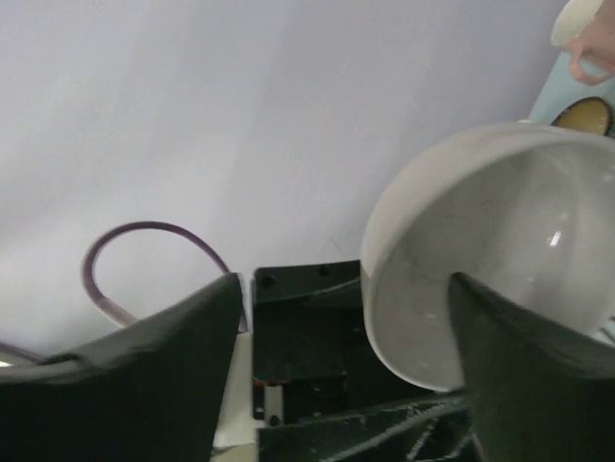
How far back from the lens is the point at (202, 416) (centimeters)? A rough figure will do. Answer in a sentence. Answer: The point at (202, 416) has a depth from the camera of 11 cm.
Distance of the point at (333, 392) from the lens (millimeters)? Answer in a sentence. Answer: The distance between the lens and the point at (333, 392) is 225 mm.
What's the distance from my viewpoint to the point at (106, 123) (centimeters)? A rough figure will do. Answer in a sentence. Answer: The estimated depth of the point at (106, 123) from the camera is 71 cm.
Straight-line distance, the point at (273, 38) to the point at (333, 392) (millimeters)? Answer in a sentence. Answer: Going straight from the point at (273, 38) to the point at (333, 392) covers 619 mm.
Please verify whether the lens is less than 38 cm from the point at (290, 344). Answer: yes
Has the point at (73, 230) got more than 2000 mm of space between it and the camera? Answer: no
